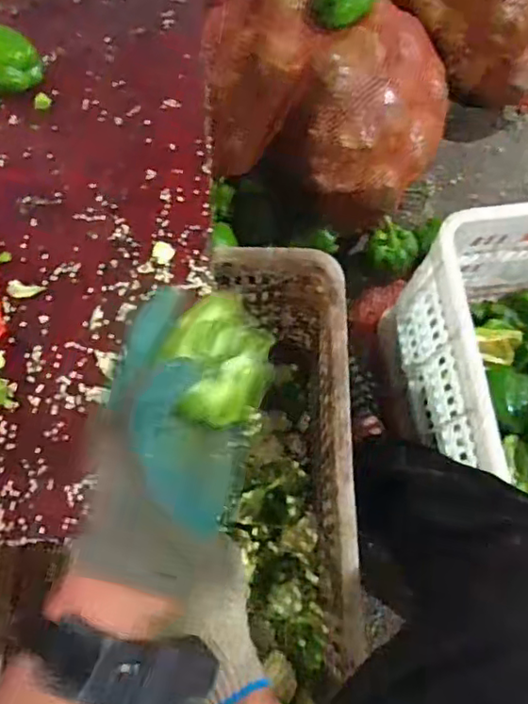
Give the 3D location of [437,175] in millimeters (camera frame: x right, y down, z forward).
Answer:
(299, -304, 1022)

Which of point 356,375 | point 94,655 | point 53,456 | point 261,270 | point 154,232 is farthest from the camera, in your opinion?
point 356,375

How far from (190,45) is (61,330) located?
1.264 feet

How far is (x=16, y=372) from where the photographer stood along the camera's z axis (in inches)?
21.24

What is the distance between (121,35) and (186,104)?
0.13 metres

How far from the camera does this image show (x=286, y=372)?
860 millimetres

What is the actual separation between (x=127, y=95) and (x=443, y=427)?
523 mm

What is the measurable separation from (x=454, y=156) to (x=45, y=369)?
2.660 feet

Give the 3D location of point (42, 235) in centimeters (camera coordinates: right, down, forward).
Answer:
(-22.4, -11.8, 59.4)

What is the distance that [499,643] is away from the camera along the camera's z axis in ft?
1.30

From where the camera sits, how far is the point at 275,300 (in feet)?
2.43

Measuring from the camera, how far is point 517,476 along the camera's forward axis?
68.5 centimetres

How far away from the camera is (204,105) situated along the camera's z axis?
0.66 meters

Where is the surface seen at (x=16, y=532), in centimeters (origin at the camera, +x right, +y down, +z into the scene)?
(-20.7, 15.0, 49.3)

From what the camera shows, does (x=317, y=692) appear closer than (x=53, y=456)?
No

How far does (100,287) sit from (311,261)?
22.9cm

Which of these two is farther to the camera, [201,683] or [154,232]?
[154,232]

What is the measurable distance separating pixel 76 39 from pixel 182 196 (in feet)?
0.83

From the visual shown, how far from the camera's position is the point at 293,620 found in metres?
0.64

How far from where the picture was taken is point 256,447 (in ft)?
2.57

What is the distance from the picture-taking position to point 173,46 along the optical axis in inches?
27.28

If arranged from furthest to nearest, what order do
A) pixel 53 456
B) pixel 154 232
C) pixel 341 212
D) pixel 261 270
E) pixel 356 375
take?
pixel 341 212 → pixel 356 375 → pixel 261 270 → pixel 154 232 → pixel 53 456

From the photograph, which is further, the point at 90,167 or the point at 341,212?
the point at 341,212
